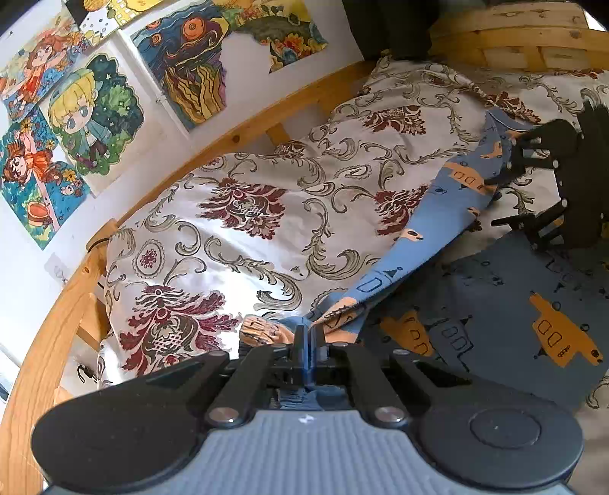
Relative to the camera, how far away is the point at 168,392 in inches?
2.51

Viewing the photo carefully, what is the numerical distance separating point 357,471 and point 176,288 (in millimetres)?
363

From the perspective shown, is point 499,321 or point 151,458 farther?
point 499,321

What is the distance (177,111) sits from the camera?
62.0cm

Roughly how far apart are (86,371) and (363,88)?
4.220 feet

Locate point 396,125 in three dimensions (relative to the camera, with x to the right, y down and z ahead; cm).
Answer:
(18.5, -28.7, 51.5)

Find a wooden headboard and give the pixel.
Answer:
[533, 34]

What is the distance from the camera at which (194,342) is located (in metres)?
0.263

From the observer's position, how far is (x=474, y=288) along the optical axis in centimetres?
24.8

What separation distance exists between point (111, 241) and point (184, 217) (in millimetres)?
204

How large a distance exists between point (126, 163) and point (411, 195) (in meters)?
0.694

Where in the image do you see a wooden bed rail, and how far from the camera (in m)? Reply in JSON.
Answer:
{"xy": [243, 133], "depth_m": 0.670}

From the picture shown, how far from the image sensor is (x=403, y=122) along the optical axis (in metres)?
0.519

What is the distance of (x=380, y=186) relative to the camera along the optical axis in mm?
473

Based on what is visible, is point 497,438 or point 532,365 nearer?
point 497,438

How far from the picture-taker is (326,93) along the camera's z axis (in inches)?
28.37

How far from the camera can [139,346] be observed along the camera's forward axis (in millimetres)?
270

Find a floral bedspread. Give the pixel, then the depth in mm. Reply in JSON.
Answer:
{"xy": [267, 213], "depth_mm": 483}

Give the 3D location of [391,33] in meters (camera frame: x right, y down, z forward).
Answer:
(0.209, -0.573, 0.503)

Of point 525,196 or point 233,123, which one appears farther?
point 233,123
